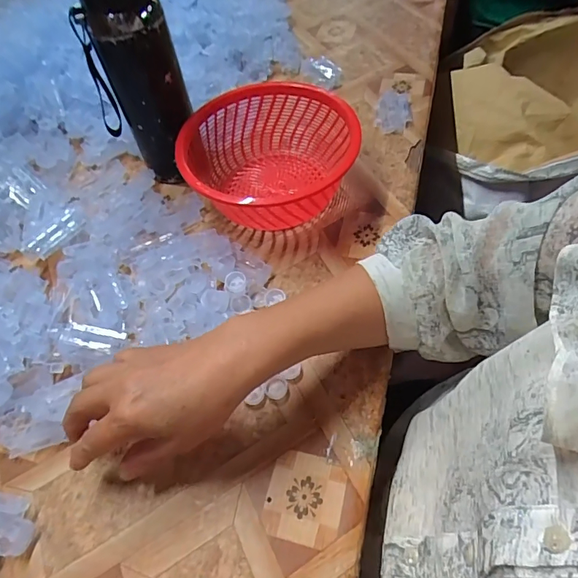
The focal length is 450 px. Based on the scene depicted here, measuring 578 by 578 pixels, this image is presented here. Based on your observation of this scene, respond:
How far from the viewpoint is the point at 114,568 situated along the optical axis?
32.4 centimetres

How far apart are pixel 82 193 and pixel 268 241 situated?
0.238 m

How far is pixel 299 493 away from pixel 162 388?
13.9cm

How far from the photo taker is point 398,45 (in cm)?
63.7

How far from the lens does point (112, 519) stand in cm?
34.2

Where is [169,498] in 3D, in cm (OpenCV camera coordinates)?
(-9.3, 16.3, 34.8)

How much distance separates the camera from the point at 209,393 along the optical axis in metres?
0.293

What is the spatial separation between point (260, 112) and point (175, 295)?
0.249 m

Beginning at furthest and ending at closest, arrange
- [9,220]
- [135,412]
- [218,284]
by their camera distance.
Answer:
1. [9,220]
2. [218,284]
3. [135,412]

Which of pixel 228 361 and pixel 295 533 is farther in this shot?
pixel 295 533

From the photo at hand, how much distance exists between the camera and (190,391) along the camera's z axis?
0.292 m

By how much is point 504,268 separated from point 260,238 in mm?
256

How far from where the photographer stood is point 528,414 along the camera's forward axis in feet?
0.773

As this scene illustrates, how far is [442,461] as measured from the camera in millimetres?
336

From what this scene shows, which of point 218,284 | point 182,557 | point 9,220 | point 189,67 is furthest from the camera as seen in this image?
point 189,67

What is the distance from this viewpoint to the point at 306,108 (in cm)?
51.3

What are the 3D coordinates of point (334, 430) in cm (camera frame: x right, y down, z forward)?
(3.7, 11.6, 36.7)

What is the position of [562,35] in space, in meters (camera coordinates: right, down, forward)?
(0.496, -0.460, 0.812)

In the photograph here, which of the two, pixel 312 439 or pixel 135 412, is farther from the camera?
pixel 312 439

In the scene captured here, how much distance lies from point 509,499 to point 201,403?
0.183m

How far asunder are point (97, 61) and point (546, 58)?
0.798 m

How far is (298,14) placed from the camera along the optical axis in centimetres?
75.6
